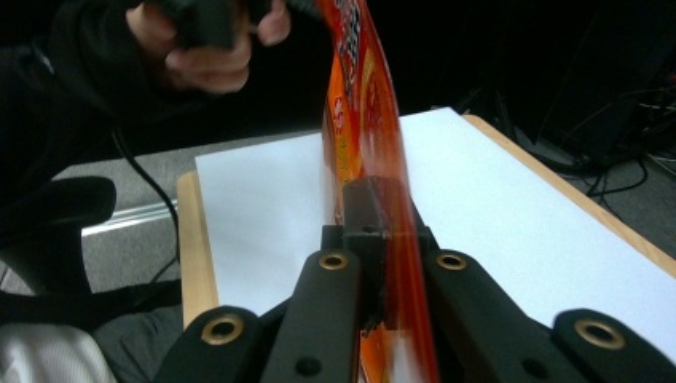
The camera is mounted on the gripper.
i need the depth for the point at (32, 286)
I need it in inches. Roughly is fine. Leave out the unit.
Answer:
19
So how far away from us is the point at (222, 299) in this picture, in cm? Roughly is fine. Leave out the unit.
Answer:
38
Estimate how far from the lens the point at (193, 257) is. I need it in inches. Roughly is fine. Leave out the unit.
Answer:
18
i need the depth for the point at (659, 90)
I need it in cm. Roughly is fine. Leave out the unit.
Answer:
141
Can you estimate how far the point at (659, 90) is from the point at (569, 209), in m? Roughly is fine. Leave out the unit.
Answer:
1.42
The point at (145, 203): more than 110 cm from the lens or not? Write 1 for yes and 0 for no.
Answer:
1
